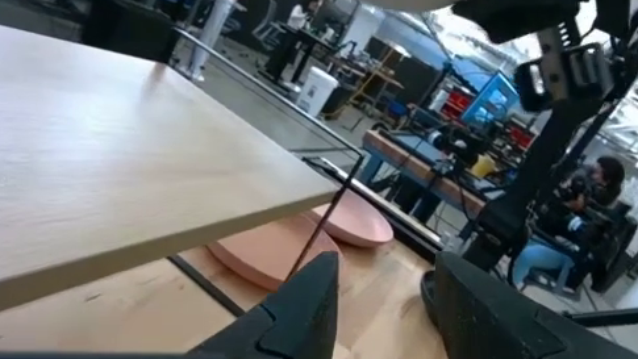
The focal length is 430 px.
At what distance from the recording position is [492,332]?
0.070 metres

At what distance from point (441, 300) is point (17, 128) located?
175 mm

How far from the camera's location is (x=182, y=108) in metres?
0.309

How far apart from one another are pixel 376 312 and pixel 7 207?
420 mm

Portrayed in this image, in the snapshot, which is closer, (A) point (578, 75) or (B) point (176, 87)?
(A) point (578, 75)

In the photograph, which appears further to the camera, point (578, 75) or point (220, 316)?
point (220, 316)

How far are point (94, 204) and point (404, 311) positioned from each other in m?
0.447

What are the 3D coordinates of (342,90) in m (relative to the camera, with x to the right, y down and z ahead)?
(0.269, -0.973, 4.698)

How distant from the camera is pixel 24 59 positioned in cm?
24.2

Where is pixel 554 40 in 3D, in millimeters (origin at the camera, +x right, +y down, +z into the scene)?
(149, -88, 260)

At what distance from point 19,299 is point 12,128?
86mm

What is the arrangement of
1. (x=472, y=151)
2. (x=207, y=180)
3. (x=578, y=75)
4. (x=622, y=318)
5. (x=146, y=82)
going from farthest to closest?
(x=472, y=151) → (x=622, y=318) → (x=146, y=82) → (x=578, y=75) → (x=207, y=180)

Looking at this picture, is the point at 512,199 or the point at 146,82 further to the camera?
the point at 512,199

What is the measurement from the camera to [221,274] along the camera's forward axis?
1.362ft

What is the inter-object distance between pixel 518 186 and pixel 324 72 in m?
4.103

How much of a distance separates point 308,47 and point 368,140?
10.704 ft

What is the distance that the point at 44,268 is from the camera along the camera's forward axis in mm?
122

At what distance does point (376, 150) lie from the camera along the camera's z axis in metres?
1.844

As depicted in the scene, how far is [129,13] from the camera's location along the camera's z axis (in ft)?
10.019

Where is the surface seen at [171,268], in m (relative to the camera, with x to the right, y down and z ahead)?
(-0.130, 0.080, 0.386)

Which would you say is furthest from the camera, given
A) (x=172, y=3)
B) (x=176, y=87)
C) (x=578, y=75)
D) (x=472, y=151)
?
(x=172, y=3)

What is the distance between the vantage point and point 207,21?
4.562m

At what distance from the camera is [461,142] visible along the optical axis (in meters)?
1.835
